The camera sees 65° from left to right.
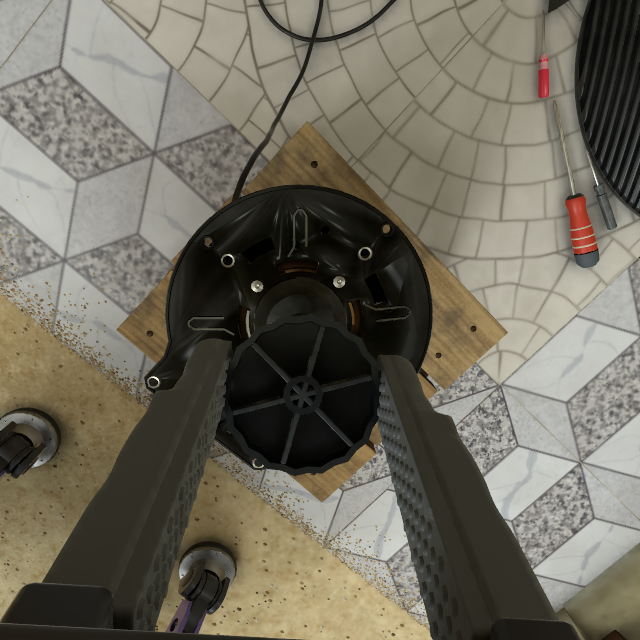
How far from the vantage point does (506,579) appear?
0.264ft

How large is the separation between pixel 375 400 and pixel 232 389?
0.146 ft

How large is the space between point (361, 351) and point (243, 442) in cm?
4.5

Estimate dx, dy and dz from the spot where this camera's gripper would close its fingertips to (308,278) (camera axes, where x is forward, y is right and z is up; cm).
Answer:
(8.2, 0.0, 3.7)

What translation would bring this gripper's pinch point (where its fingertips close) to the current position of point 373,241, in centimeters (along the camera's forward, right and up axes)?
(8.0, 3.2, 5.6)

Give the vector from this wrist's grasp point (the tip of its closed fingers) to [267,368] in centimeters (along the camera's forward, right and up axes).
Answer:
(-1.0, -1.1, 0.1)

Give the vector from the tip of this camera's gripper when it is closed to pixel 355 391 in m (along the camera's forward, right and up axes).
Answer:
(-0.008, 0.017, -0.006)

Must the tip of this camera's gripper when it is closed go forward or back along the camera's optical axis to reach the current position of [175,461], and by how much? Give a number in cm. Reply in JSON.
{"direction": "back", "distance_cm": 6.7}

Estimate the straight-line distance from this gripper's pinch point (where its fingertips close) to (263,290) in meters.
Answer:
0.093

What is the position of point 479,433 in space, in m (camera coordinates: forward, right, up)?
(0.790, 0.252, -0.179)

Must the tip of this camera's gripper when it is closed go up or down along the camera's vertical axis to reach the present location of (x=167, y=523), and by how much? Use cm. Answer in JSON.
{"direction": "down", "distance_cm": 1.8}

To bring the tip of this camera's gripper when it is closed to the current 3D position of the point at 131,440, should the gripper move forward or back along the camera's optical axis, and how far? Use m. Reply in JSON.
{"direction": "back", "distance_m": 0.062}

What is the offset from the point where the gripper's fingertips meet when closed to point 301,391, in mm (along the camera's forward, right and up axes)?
(-14, 0, -5)

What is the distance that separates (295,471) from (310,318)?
0.047 meters

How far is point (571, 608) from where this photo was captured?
2.865 feet

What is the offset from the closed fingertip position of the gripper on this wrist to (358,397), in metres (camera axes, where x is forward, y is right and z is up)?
(-0.008, 0.018, -0.008)

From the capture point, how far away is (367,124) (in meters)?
0.665

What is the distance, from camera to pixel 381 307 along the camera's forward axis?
0.840 feet

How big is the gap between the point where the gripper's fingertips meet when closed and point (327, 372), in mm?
11

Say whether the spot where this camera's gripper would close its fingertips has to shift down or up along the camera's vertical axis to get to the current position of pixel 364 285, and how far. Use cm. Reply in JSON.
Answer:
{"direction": "up", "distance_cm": 3.4}
